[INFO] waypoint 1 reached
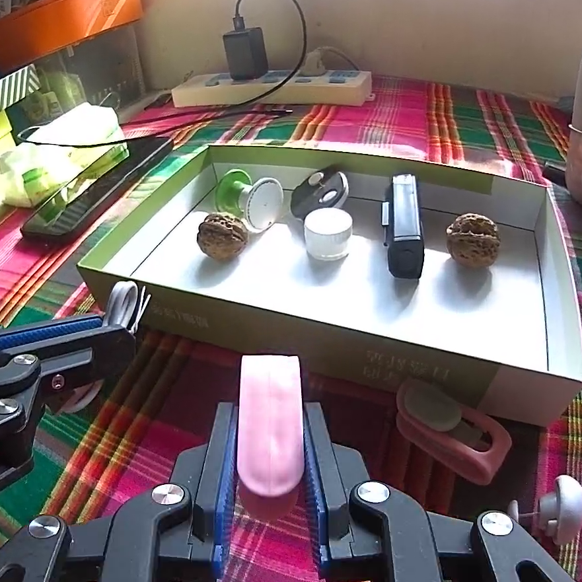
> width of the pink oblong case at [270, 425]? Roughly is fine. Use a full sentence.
The real width of the pink oblong case at [270, 425] is roughly 17 mm.
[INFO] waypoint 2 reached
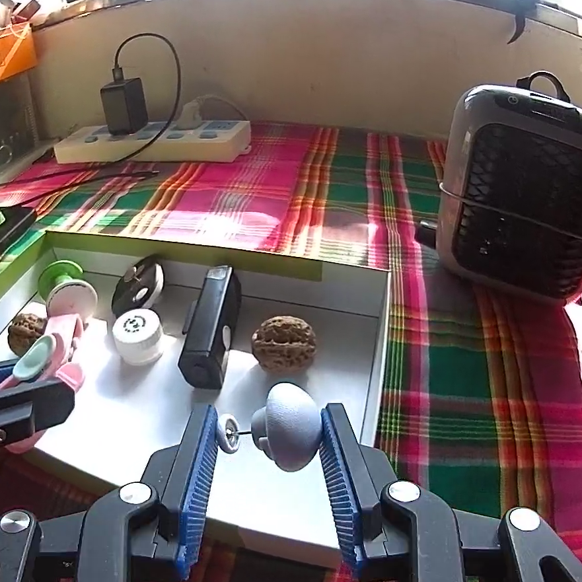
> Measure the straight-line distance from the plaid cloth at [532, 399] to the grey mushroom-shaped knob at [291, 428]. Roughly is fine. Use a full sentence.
Going straight from the plaid cloth at [532, 399] to the grey mushroom-shaped knob at [291, 428] covers 161 mm.
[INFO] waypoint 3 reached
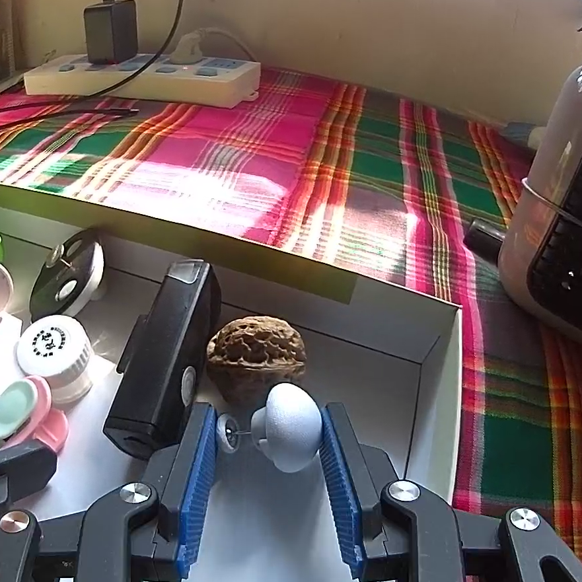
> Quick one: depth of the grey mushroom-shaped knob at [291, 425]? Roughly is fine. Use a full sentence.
The camera is separated from the grey mushroom-shaped knob at [291, 425] by 103 mm.
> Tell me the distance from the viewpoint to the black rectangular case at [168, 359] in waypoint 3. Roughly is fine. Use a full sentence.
The z-distance from the camera to the black rectangular case at [168, 359] in waypoint 3 is 112 mm.
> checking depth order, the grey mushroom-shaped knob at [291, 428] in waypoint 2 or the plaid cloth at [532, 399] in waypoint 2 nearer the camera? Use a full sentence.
Looking at the grey mushroom-shaped knob at [291, 428] in waypoint 2 and the plaid cloth at [532, 399] in waypoint 2, what sits nearer the lens is the grey mushroom-shaped knob.
